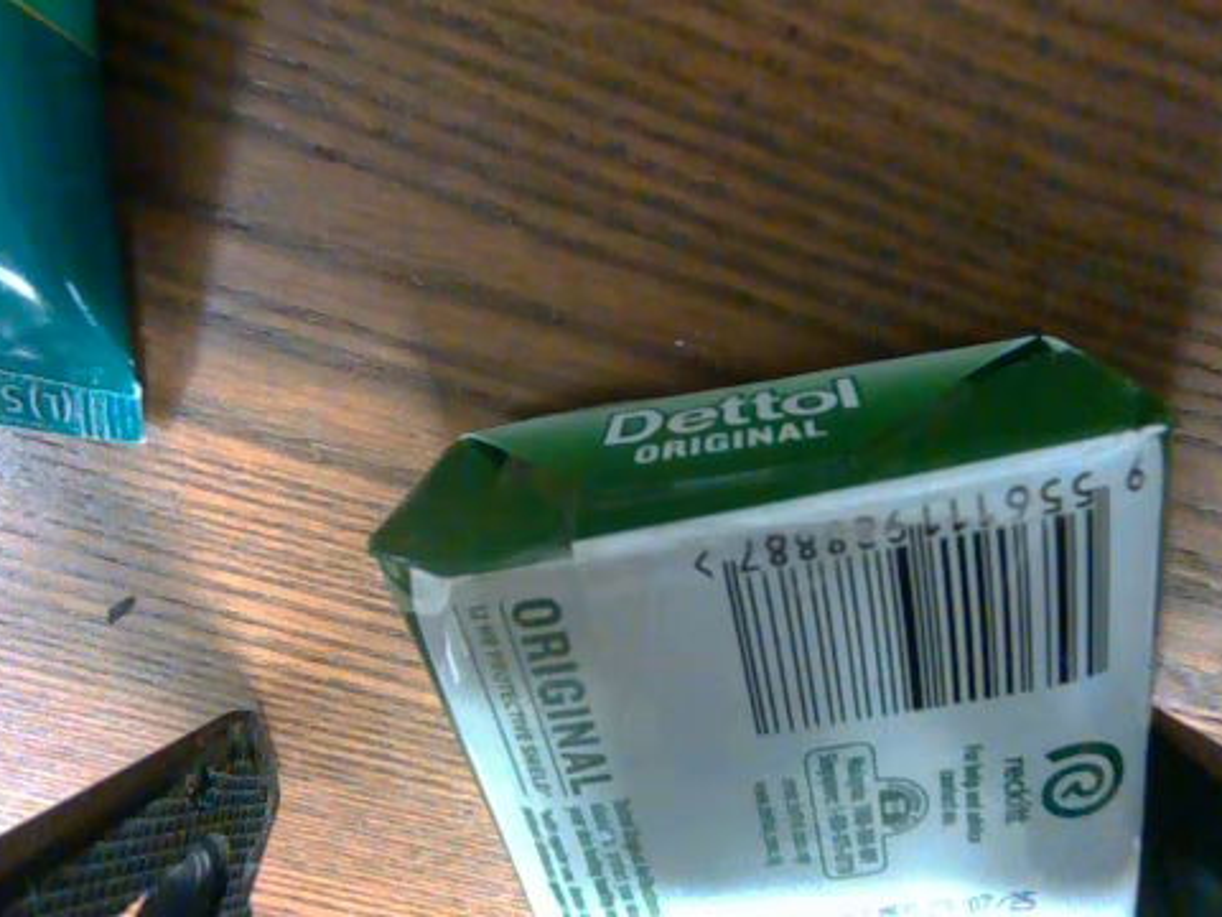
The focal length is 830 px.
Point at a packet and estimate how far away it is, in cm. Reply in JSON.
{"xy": [780, 594], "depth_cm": 5.5}
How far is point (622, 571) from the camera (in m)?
0.055
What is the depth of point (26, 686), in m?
0.095
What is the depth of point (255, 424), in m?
0.081
